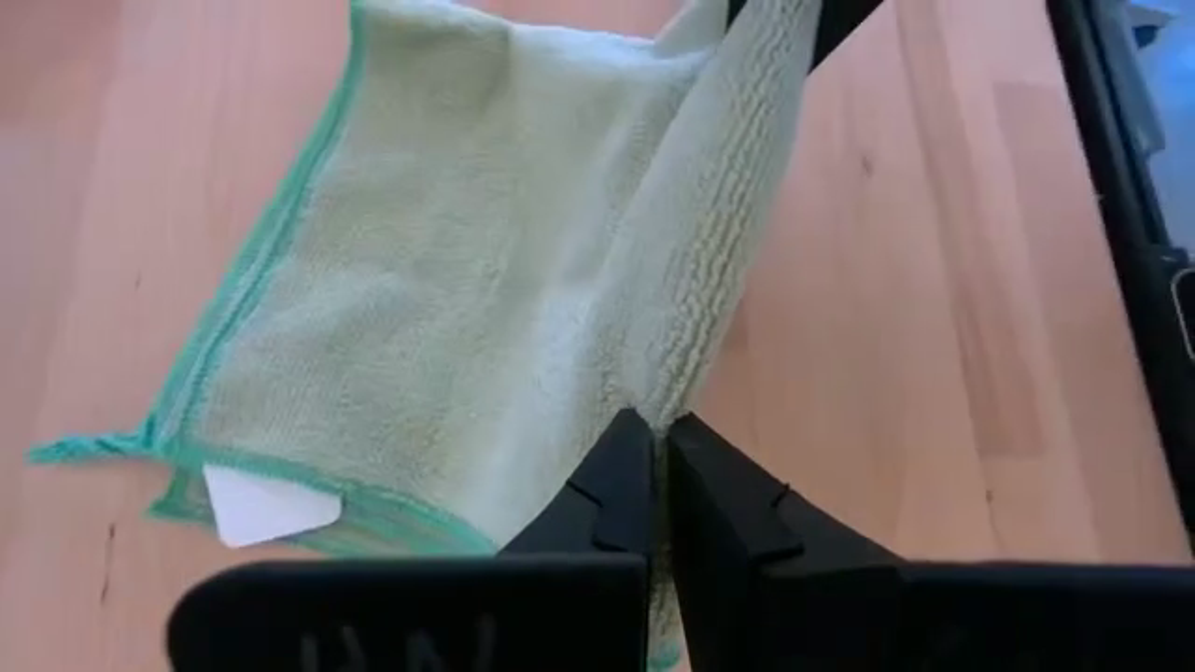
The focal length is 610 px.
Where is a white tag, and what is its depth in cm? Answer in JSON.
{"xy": [267, 510], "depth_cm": 18.8}
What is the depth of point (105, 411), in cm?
18.7
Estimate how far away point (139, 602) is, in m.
0.18
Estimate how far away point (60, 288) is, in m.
0.19
